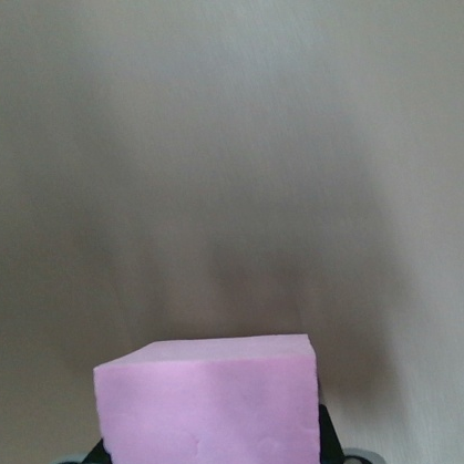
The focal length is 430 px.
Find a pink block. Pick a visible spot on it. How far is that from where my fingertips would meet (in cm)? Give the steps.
Where the fingertips would meet: pixel (225, 423), depth ≈ 16.4 cm
Pink block: pixel (208, 421), depth ≈ 11.0 cm
Ahead = object depth − fingertip depth = 11.0 − 16.4 = -5.4 cm
Right of the fingertips ≈ -0.1 cm
Down from the fingertips ≈ -2.0 cm
Straight-line distance = √(ahead² + right² + down²) = √((-5.4)² + (-0.1)² + (-2.0)²) = 5.8 cm
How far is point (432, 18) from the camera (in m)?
0.181
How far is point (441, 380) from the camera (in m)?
0.168
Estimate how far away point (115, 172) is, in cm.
19.6
